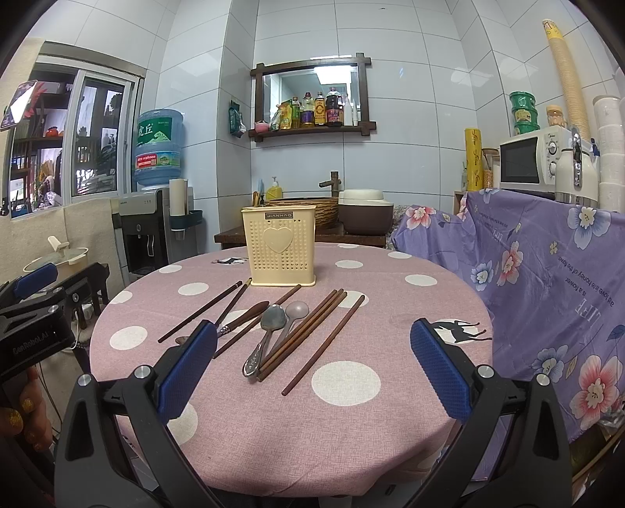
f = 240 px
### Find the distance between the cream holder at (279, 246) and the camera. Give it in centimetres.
45.9

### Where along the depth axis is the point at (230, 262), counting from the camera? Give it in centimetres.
65.0

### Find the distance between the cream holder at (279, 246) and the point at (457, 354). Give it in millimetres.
407

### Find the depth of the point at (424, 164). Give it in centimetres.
126.5

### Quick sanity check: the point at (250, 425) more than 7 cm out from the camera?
Yes

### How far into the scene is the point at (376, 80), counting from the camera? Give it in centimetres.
117.4

